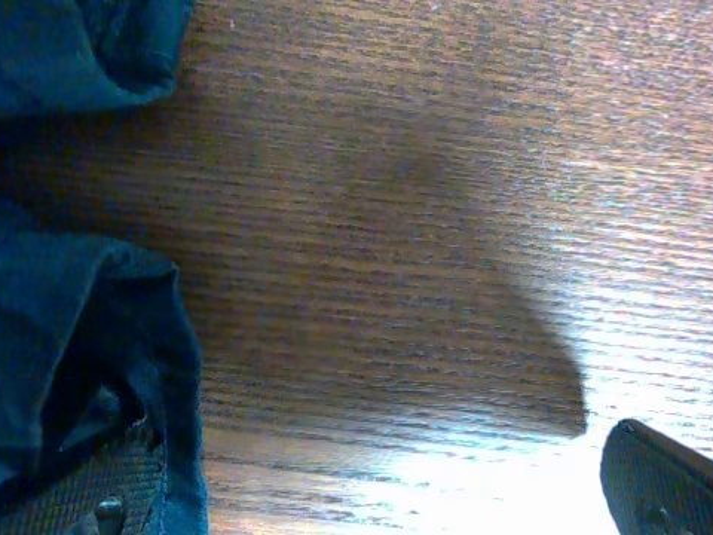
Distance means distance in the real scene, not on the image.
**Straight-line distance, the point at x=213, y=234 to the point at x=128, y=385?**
3 centimetres

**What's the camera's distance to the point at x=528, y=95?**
9 centimetres

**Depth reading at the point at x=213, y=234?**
9 centimetres

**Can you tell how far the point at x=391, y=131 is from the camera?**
9 centimetres

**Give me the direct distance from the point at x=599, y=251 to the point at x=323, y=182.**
6 centimetres

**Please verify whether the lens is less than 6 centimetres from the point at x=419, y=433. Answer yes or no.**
no

